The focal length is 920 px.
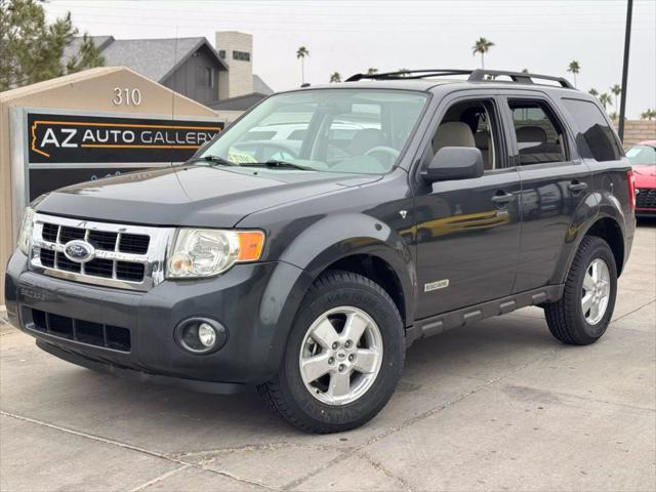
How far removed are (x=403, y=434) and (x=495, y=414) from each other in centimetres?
64

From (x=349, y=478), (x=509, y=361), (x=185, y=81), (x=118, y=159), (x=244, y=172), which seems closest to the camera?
(x=349, y=478)

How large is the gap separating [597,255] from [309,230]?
9.93ft

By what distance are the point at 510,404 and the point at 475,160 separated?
54.9 inches

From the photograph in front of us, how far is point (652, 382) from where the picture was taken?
581 cm

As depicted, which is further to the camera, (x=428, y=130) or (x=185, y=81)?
(x=185, y=81)

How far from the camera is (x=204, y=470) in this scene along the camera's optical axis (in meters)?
4.13

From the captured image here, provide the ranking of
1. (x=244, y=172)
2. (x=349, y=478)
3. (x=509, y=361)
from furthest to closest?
1. (x=509, y=361)
2. (x=244, y=172)
3. (x=349, y=478)

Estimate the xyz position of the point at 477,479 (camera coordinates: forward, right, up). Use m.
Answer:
(4.09, 0.66, -1.03)

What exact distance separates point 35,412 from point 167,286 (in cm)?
138

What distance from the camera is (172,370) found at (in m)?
4.25

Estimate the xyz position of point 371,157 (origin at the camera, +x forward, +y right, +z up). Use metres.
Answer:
(5.26, 0.25, 0.50)

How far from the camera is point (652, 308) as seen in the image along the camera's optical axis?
8273 mm

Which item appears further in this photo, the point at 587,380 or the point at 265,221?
the point at 587,380

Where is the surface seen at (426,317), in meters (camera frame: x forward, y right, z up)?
(5.27, 0.56, -0.41)

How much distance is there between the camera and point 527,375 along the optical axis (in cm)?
590

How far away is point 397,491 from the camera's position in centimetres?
394

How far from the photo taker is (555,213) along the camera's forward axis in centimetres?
612

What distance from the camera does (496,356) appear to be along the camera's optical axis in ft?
21.0

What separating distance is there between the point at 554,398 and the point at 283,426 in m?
1.67

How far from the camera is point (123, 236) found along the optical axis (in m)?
4.36

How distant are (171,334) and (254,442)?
2.46 ft

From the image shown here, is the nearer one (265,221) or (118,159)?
(265,221)
